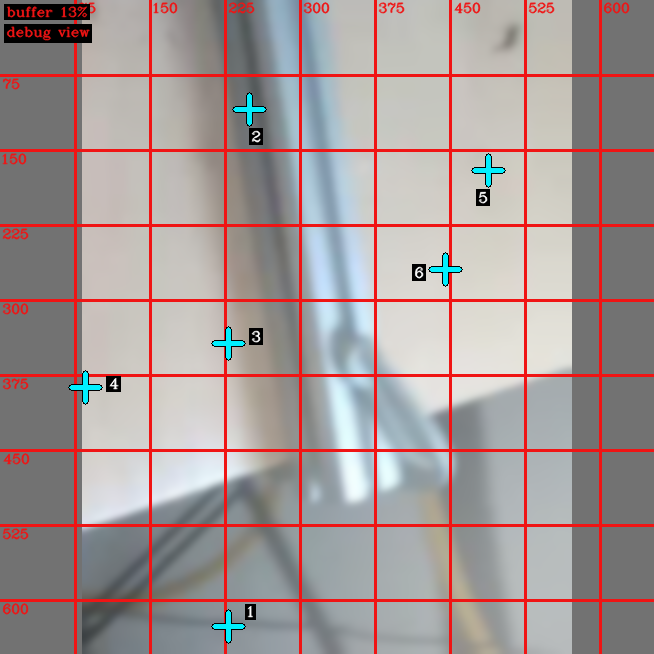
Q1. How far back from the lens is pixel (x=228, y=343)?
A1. It's about 57.5 cm away.

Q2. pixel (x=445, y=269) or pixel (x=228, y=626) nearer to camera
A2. I'd say pixel (x=445, y=269).

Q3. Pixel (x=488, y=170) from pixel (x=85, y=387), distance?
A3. Straight line: 23.6 cm.

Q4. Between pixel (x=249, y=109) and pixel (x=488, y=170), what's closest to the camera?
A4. Pixel (x=249, y=109) is in front.

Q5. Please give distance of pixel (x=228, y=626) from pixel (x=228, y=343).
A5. Somewhere around 104.4 cm.

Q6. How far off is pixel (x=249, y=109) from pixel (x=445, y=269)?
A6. About 13.1 cm apart.

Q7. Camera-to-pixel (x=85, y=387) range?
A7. That's 53.2 cm.

